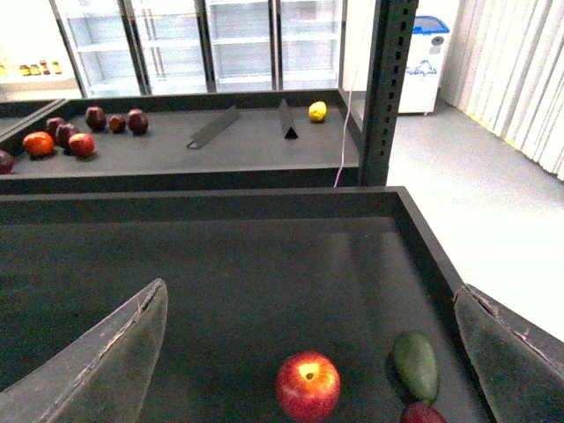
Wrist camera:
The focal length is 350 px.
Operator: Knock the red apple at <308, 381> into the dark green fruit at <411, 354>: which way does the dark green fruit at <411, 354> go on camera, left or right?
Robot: Right.
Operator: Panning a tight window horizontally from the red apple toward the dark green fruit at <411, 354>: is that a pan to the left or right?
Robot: Right.
